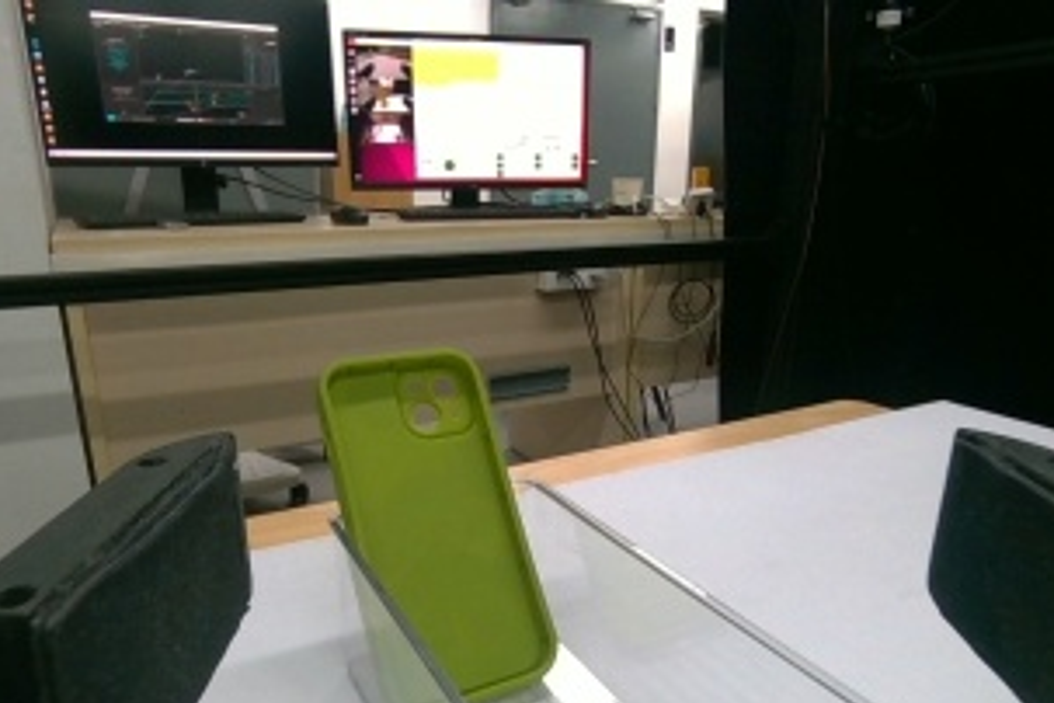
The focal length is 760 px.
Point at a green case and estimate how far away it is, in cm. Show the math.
Pixel: (429, 513)
Edges: (386, 356), (485, 701)
Apparent span = sqrt((485 - 386)^2 + (701 - 356)^2) = 359 px
Actual span: about 15.4 cm
Distance from the camera = focal length * actual span / apparent span = 760 * 15.4 / 359 = 32.6 cm
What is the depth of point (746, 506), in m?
0.51
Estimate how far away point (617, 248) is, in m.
1.37
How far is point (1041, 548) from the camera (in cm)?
7.6
